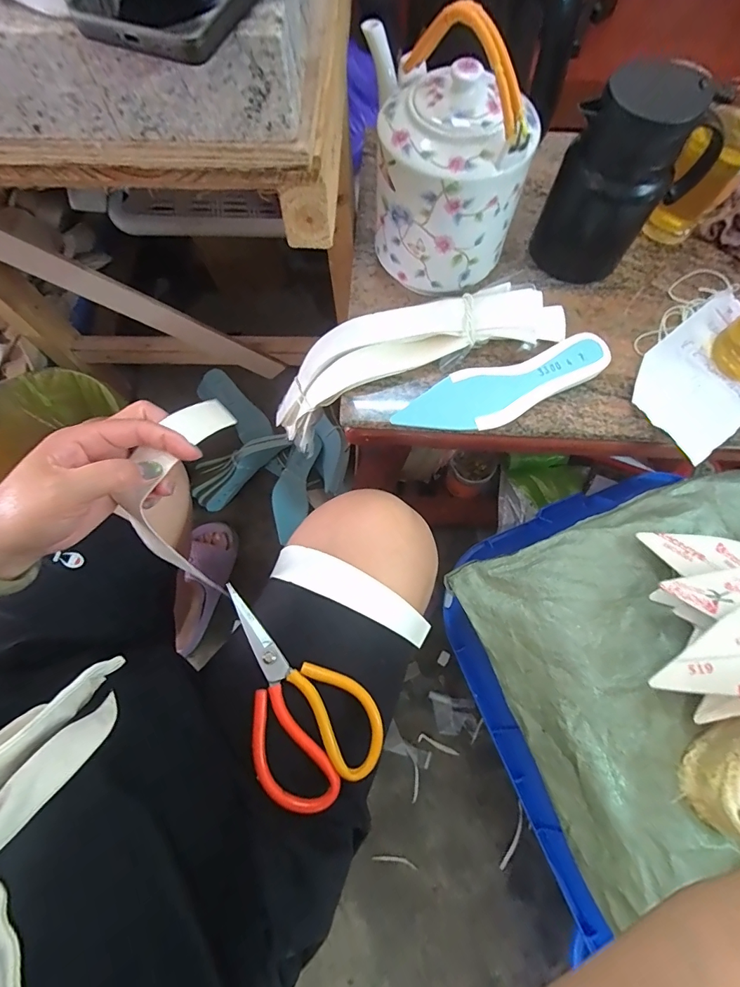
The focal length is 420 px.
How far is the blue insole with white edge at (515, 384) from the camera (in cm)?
46.9
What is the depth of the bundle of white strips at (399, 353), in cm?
50.5
